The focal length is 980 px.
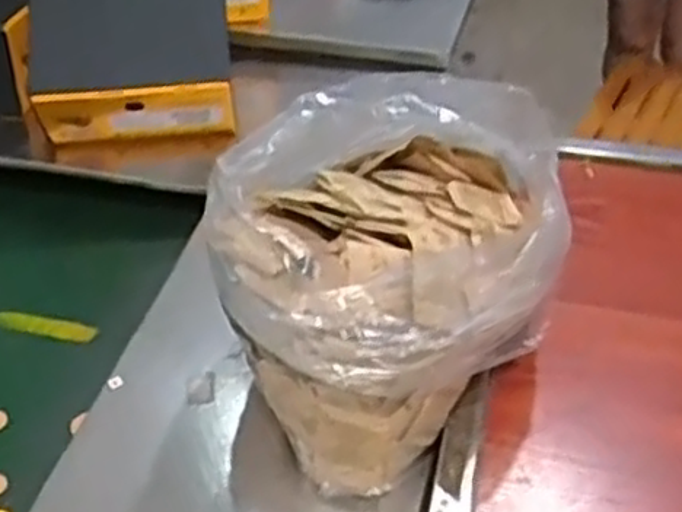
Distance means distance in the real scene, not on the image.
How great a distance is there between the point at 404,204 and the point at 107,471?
30.3 centimetres

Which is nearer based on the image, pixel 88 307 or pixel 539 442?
pixel 539 442

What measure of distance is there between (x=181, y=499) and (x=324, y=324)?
188mm

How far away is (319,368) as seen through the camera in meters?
0.65

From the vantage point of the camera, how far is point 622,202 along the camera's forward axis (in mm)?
912

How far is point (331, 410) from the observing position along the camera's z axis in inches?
26.13

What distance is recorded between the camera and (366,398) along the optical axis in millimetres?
658

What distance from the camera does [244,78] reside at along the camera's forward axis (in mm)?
1239

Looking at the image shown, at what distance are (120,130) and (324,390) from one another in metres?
0.48

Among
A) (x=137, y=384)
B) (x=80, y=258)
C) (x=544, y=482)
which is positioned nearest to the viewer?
(x=544, y=482)

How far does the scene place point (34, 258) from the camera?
1143 millimetres

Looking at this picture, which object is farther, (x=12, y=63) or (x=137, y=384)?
(x=12, y=63)

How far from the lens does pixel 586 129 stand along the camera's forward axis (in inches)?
51.77

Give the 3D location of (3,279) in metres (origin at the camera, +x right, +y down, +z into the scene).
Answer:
(-0.405, 0.028, 1.156)

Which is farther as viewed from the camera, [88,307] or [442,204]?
[88,307]

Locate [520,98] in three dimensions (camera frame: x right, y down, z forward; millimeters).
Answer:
(142, -125, 782)

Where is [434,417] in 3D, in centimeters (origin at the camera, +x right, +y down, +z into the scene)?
(6.6, 11.4, 68.9)

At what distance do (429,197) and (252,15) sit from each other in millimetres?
513

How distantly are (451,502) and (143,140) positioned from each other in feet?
1.84

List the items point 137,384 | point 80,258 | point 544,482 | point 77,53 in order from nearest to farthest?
point 544,482
point 137,384
point 77,53
point 80,258

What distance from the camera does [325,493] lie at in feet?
2.28

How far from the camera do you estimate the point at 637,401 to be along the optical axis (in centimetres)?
74.9

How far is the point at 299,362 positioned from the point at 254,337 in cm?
4.2
